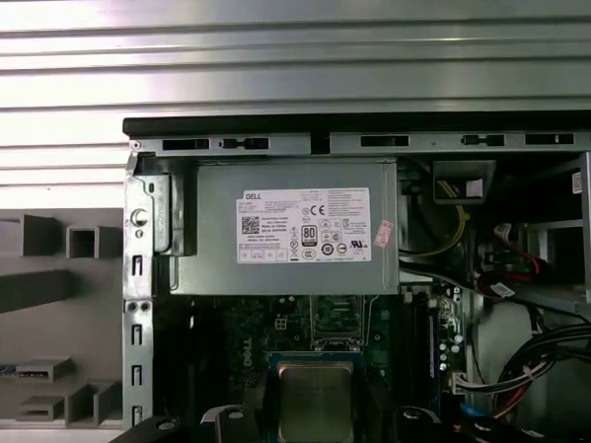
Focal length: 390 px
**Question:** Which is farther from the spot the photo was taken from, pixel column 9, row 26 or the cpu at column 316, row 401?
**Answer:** Pixel column 9, row 26.

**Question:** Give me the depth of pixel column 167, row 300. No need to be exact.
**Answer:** 24 cm.

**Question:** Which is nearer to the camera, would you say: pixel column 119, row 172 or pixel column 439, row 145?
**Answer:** Pixel column 439, row 145.

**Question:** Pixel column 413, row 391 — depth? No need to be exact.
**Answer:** 35 cm.

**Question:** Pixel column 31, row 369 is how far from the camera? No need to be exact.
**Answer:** 35 cm.

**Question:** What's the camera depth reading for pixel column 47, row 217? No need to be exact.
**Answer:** 38 cm.

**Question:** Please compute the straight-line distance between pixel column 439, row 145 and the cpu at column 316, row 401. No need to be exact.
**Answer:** 15 cm.

